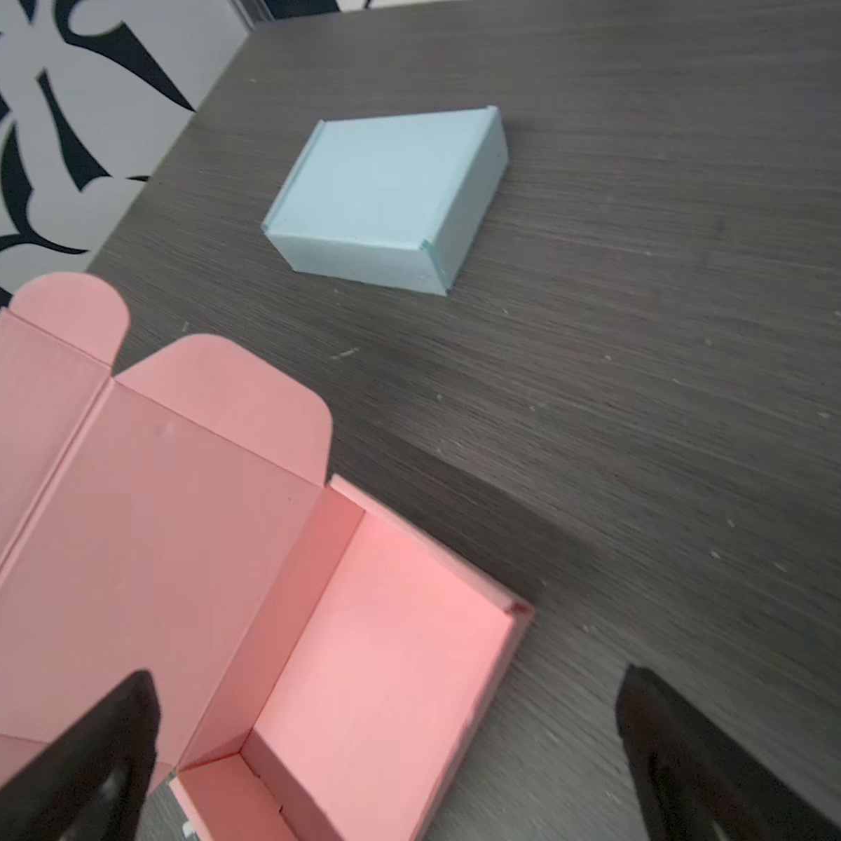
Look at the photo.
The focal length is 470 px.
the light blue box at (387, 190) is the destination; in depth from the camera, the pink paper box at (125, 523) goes farther
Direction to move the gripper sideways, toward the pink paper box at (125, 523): left.
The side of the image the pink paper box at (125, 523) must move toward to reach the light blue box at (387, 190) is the right.
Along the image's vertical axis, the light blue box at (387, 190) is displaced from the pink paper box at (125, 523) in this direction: up.
